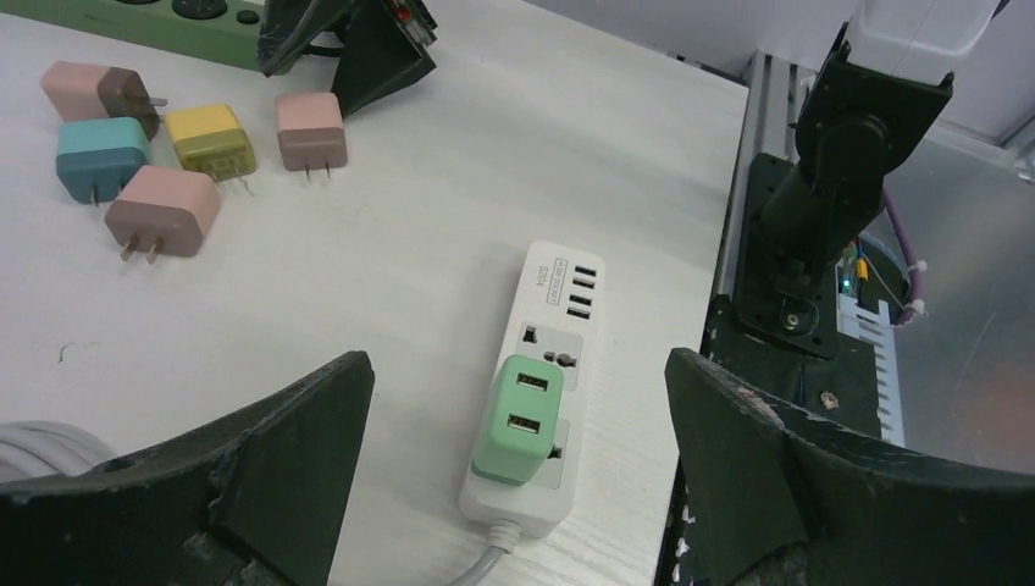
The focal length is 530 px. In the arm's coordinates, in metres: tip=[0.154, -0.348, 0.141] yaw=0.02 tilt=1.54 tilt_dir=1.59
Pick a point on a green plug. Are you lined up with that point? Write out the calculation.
Green plug: at (519, 426)
Going straight down, the gripper lands at: (494, 441)
Gap right in the picture ≈ 0.009 m
Gap up in the picture ≈ 0.007 m
Picture right, in the arm's axes = (cos(yaw), sin(yaw)) = (cos(0.02), sin(0.02)) = (1.000, 0.020)
Picture up, in the arm's axes = (-sin(yaw), cos(yaw)) = (-0.020, 1.000)
Move = gap right × picture right + gap up × picture up = 0.009 × (1.000, 0.020) + 0.007 × (-0.020, 1.000) = (0.009, 0.007) m
Goal = tip + move = (0.154, -0.348) + (0.009, 0.007) = (0.163, -0.341) m
Length of the move = √(0.009² + 0.007²) = 0.011 m
Lined up (within 0.02 m)? 0.011 < 0.02, so yes
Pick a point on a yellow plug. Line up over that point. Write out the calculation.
Yellow plug: at (206, 133)
Going straight down, the gripper lands at: (494, 441)
Gap right in the picture ≈ -0.181 m
Gap up in the picture ≈ 0.199 m
Picture right, in the arm's axes = (cos(yaw), sin(yaw)) = (cos(0.02), sin(0.02)) = (1.000, 0.020)
Picture up, in the arm's axes = (-sin(yaw), cos(yaw)) = (-0.020, 1.000)
Move = gap right × picture right + gap up × picture up = -0.181 × (1.000, 0.020) + 0.199 × (-0.020, 1.000) = (-0.185, 0.195) m
Goal = tip + move = (0.154, -0.348) + (-0.185, 0.195) = (-0.031, -0.153) m
Length of the move = √((-0.185)² + 0.195²) = 0.269 m
Already lined up (within 0.02 m)? 0.269 ≥ 0.02, so no
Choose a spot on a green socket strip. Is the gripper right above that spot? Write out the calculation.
Green socket strip: at (217, 39)
Going straight down, the gripper lands at: (494, 441)
Gap right in the picture ≈ -0.213 m
Gap up in the picture ≈ 0.311 m
Picture right, in the arm's axes = (cos(yaw), sin(yaw)) = (cos(0.02), sin(0.02)) = (1.000, 0.020)
Picture up, in the arm's axes = (-sin(yaw), cos(yaw)) = (-0.020, 1.000)
Move = gap right × picture right + gap up × picture up = -0.213 × (1.000, 0.020) + 0.311 × (-0.020, 1.000) = (-0.219, 0.307) m
Goal = tip + move = (0.154, -0.348) + (-0.219, 0.307) = (-0.065, -0.041) m
Length of the move = √((-0.219)² + 0.307²) = 0.377 m
Lined up (within 0.02 m)? 0.377 ≥ 0.02, so no
